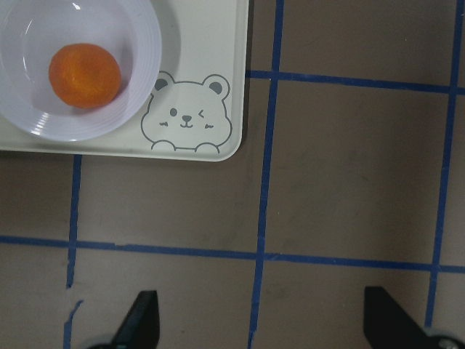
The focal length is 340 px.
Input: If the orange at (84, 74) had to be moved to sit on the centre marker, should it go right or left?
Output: Right.
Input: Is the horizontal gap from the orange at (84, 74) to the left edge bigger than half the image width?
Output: No.
